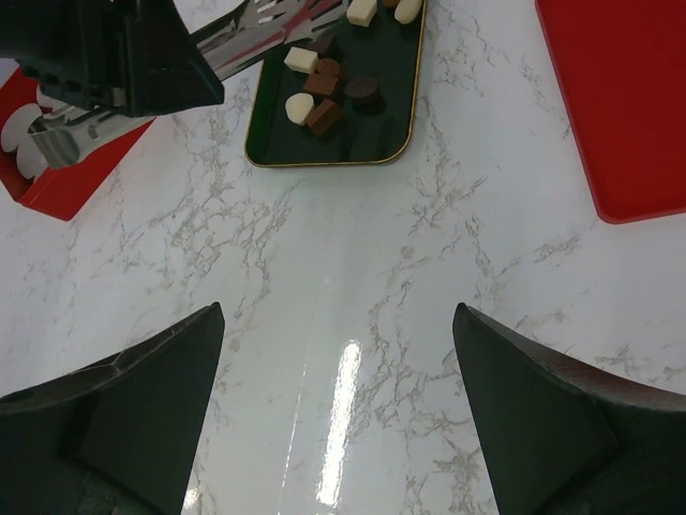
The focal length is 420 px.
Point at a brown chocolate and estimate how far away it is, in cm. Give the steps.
Location: (325, 115)
Endpoints: (311, 129), (337, 104)
Size in the image = √((337 − 311)² + (129 − 104)²) = 36 px
True size ≈ 3.7 cm
Depth = focal length × true size / size in the image = 420 × 3.7 / 36 = 43.2 cm
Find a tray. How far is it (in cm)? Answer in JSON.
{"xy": [382, 50], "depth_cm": 44.7}
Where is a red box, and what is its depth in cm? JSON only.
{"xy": [60, 192], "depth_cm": 51.8}
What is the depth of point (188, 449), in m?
0.117
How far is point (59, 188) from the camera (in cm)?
51.3
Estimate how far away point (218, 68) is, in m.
0.319
